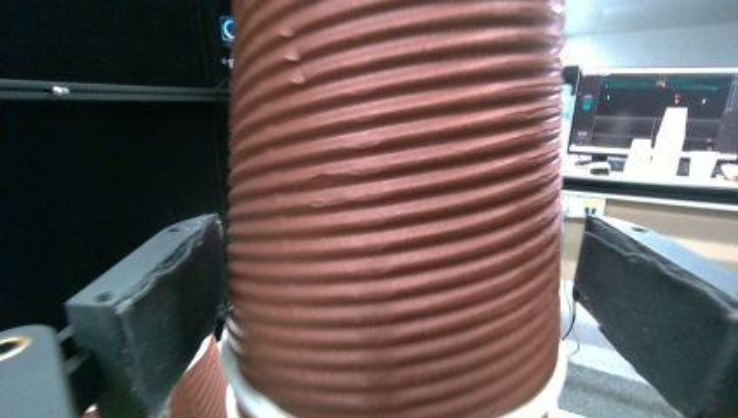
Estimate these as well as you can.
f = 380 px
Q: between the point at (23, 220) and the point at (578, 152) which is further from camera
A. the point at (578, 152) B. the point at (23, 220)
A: A
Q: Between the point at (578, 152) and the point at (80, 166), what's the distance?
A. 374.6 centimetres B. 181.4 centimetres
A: B
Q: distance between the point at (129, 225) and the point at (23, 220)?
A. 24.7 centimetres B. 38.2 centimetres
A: A
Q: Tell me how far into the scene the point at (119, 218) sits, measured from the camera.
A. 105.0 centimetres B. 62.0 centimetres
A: A
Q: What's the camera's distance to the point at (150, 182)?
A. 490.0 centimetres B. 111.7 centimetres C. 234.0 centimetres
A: B
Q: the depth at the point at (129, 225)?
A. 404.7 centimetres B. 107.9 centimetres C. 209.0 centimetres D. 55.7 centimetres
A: B
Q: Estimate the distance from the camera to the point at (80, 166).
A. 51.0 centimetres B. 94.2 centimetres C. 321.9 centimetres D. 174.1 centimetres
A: B
